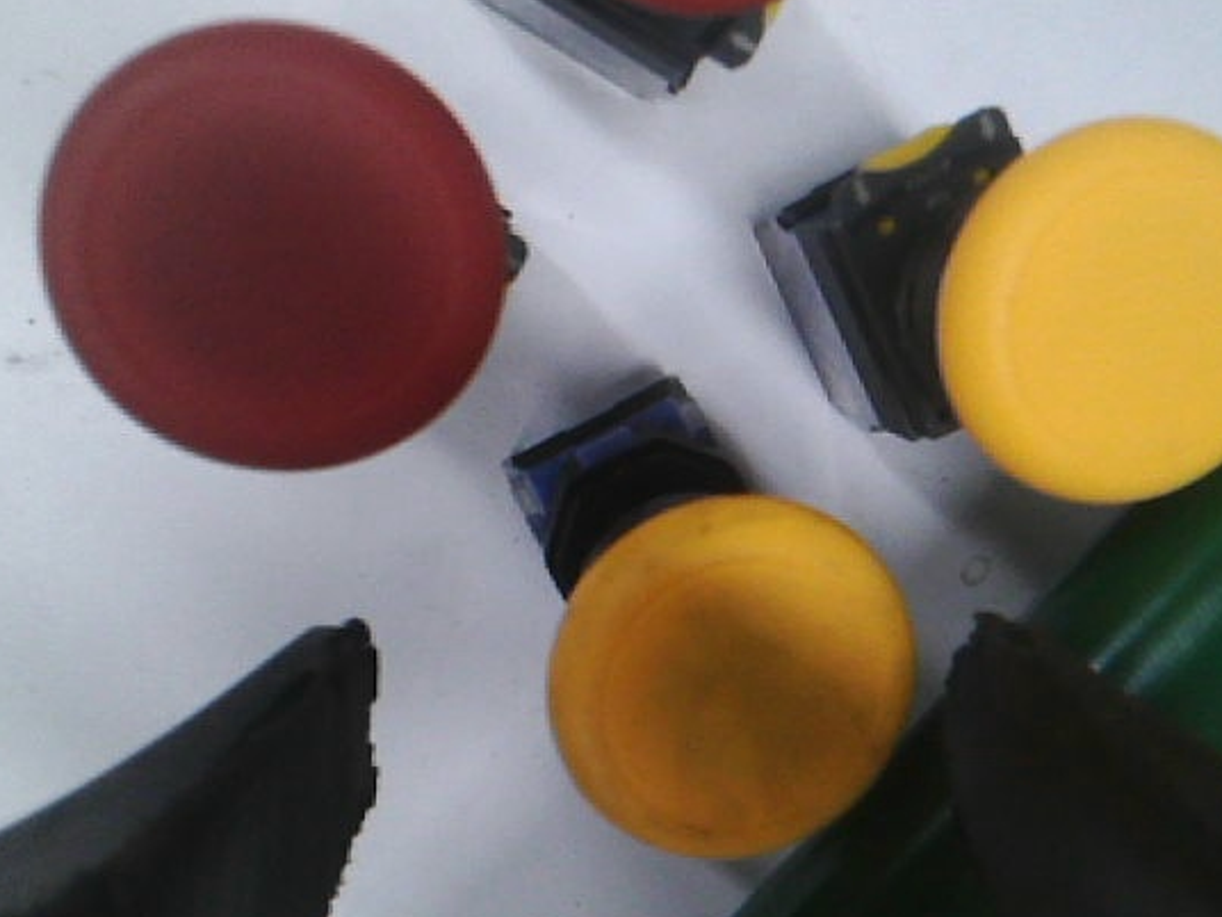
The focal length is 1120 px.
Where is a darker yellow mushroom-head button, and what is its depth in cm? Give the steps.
Position in the image: (730, 671)
Edges: (668, 852), (795, 503)
Span in pixels = √((795 − 668)² + (852 − 503)²) = 371 px
Actual span ≈ 3.8 cm
Distance = focal length × actual span ÷ span in pixels = 1120 × 3.8 ÷ 371 = 11.5 cm
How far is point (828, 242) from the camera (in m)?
0.149
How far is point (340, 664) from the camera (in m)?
0.100
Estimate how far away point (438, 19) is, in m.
0.166
